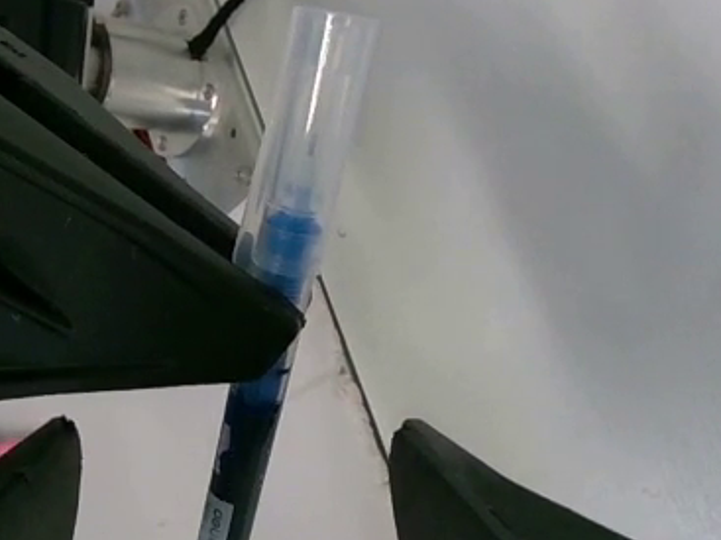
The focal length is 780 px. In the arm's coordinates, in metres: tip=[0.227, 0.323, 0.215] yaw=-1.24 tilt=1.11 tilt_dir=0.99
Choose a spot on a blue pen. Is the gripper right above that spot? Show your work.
Blue pen: pixel (307, 140)
Spot straight below the gripper: (696, 351)
Offset right in the image ~ 0.029 m, ignoring height (the point only appears left of the landing spot because of the viewpoint)
Offset up in the image ~ 0.051 m
Image right, in the arm's axes = (cos(yaw), sin(yaw)) = (cos(-1.24), sin(-1.24)) = (0.325, -0.946)
Image up, in the arm's axes = (-sin(yaw), cos(yaw)) = (0.946, 0.325)
Move = offset right * image right + offset up * image up = 0.029 * (0.325, -0.946) + 0.051 * (0.946, 0.325) = (0.058, -0.011) m
Goal = tip + move = (0.227, 0.323) + (0.058, -0.011) = (0.285, 0.312) m
Length of the move = sqrt(0.058**2 + (-0.011)**2) = 0.059 m
Lined up (within 0.02 m)? 0.059 >= 0.02, so no
